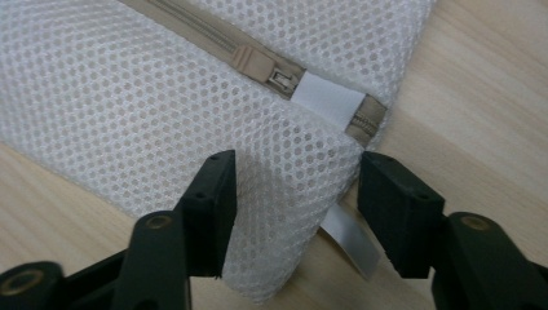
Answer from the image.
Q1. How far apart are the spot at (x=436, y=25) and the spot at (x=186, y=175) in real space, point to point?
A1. 117mm

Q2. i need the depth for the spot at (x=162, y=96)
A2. 104mm

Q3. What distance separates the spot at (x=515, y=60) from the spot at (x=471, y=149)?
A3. 40mm

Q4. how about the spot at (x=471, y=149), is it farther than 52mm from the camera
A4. Yes

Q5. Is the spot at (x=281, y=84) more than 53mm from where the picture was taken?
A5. Yes

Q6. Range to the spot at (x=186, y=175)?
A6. 104mm

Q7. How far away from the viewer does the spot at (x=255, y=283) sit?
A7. 97mm

